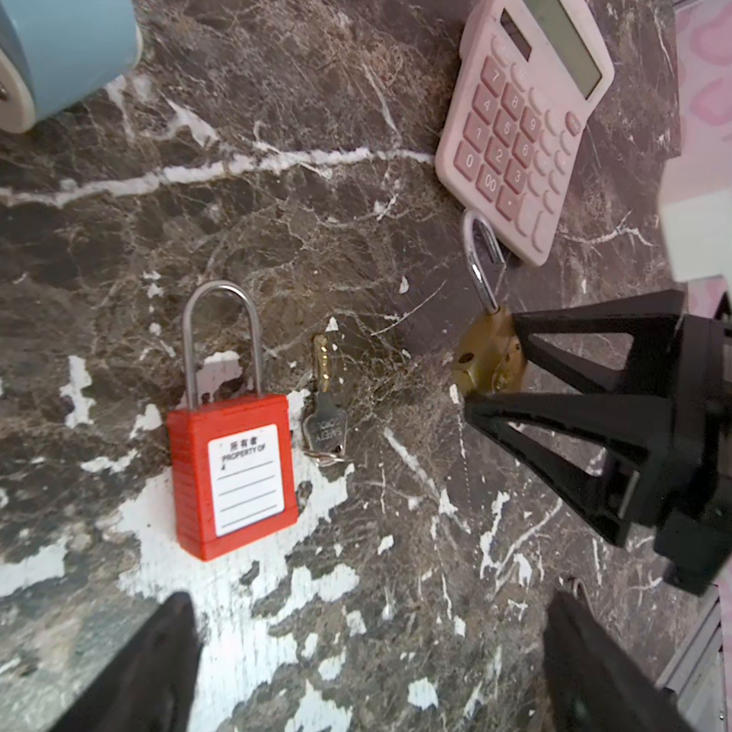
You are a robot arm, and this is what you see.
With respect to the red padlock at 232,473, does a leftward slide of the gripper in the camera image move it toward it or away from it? toward it
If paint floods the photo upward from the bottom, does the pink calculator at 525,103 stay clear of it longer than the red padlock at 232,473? yes
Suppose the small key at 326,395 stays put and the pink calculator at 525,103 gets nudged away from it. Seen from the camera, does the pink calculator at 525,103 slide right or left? right
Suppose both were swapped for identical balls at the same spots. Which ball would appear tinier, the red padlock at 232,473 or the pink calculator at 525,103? the pink calculator
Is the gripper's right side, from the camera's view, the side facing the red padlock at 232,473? no
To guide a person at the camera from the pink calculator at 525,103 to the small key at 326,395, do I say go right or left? left
